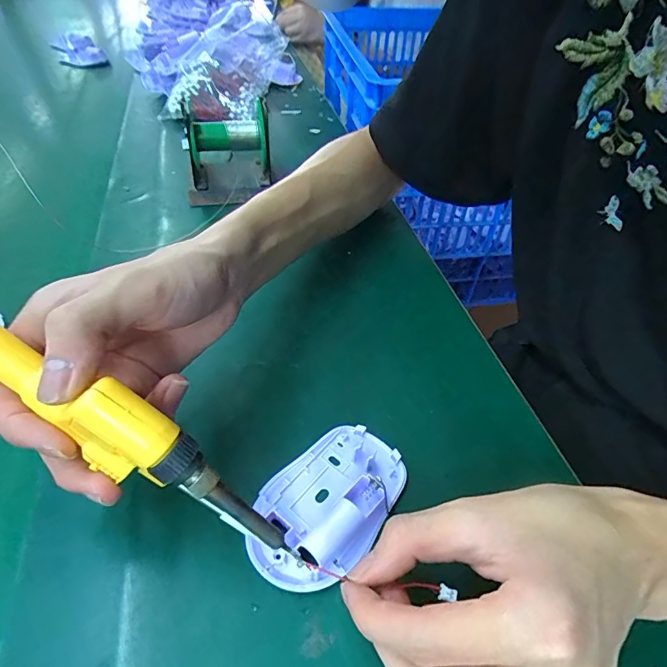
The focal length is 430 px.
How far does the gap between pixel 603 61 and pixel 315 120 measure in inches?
17.45

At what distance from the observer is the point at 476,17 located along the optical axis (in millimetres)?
279

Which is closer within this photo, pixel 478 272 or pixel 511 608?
pixel 511 608

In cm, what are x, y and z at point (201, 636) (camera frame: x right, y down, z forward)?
(-6.0, 13.7, 19.3)

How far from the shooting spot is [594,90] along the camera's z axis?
0.256 m

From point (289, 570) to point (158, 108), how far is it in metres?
0.608

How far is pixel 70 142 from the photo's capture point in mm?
680

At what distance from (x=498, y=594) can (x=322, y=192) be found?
269 millimetres

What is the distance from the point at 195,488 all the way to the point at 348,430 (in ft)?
0.374

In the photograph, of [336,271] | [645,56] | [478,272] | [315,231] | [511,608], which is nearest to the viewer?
[511,608]

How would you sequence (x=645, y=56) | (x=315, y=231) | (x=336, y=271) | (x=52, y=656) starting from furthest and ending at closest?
1. (x=336, y=271)
2. (x=315, y=231)
3. (x=645, y=56)
4. (x=52, y=656)

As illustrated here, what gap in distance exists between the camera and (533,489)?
0.640 ft

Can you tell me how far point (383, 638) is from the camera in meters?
0.159

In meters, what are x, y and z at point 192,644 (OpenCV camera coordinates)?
(-0.063, 0.139, 0.190)

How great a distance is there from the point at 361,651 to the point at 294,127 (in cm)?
59.5

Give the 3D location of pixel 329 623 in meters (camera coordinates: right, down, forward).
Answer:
(-0.002, 0.135, 0.198)

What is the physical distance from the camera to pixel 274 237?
0.276 metres

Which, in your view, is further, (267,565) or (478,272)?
(478,272)

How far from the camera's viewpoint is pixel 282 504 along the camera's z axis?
0.232m

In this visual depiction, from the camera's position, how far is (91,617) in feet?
0.630

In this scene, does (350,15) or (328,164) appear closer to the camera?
(328,164)

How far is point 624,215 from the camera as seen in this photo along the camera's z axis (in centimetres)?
28.0

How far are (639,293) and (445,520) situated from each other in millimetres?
209
